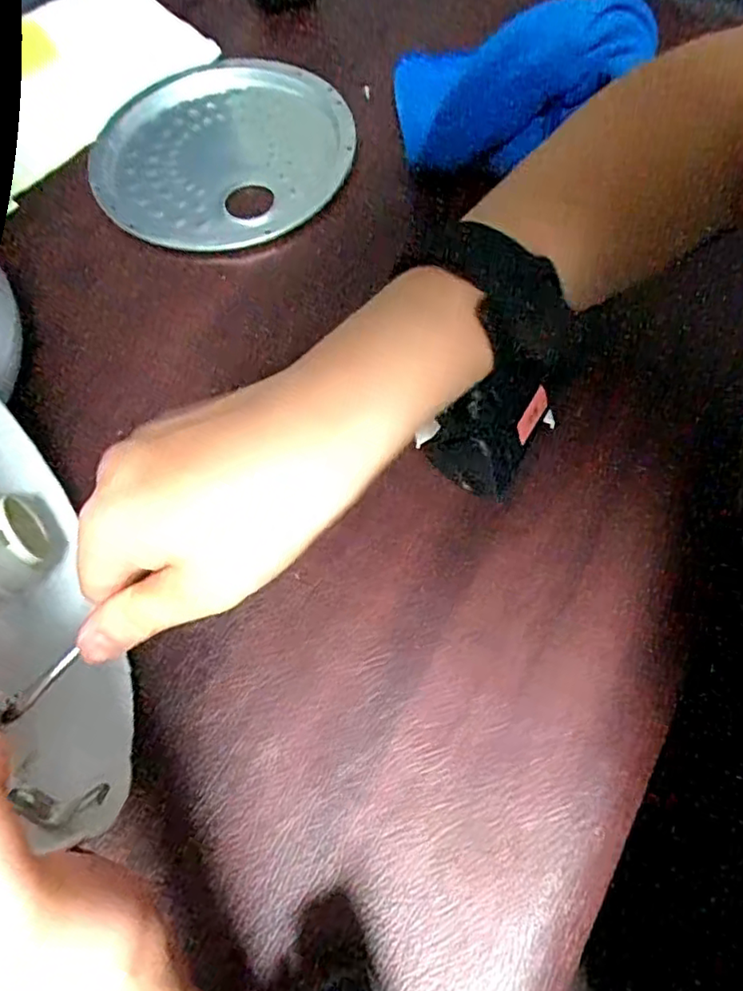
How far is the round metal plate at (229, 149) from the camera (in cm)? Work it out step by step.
Edge pixels: (89, 151), (356, 151)
Actual size ≈ 18.9 cm
Size in the image = 356 − 89 = 267 px
Focal length ≈ 630 px
Distance = focal length × actual size ÷ size in the image = 630 × 18.9 ÷ 267 = 44.6 cm
